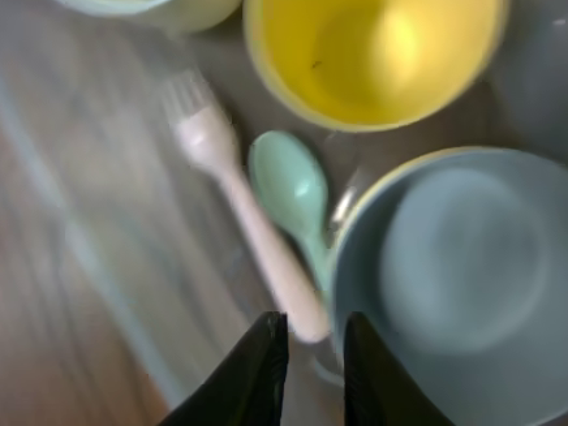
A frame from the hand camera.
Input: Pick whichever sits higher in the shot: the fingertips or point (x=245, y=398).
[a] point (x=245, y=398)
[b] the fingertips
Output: b
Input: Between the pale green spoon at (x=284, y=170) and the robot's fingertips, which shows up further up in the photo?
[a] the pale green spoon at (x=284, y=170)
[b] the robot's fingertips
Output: a
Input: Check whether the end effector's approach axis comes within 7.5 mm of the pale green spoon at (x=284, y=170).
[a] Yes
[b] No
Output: b
